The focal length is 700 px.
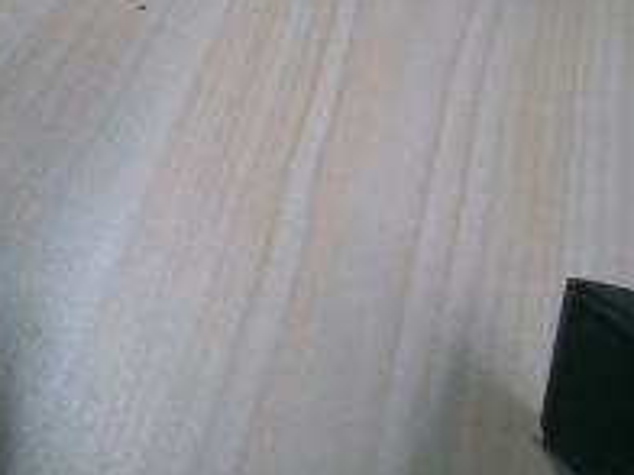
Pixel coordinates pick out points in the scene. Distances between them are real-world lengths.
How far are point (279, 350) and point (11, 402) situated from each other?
0.041 m

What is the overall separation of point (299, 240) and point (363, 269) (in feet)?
0.038

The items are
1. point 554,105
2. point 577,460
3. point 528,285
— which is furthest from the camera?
point 554,105

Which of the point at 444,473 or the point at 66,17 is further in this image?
the point at 66,17

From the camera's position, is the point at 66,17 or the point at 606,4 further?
the point at 606,4

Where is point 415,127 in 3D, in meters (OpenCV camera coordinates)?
(0.017, -0.020, 0.136)

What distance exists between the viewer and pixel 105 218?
115 millimetres

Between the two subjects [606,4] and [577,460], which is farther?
[606,4]

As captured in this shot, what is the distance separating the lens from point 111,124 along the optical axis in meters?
0.125

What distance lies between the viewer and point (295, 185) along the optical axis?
12.5 centimetres

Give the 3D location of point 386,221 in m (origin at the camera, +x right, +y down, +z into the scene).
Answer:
(0.011, -0.003, 0.124)

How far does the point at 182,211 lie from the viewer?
0.118 metres

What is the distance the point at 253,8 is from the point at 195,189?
0.046 meters

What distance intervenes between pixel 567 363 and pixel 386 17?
8.7 centimetres

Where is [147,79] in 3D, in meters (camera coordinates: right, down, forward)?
(-0.033, -0.030, 0.132)

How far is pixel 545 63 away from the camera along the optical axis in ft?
0.490

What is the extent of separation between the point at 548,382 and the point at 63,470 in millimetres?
69

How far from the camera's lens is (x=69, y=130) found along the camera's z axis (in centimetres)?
12.3

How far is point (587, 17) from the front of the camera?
15.8cm

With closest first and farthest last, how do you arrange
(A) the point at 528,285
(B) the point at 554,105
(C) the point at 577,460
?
(C) the point at 577,460, (A) the point at 528,285, (B) the point at 554,105

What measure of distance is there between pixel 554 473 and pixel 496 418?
1.1cm

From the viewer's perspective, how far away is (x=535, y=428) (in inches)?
4.32

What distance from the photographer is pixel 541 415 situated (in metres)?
0.111
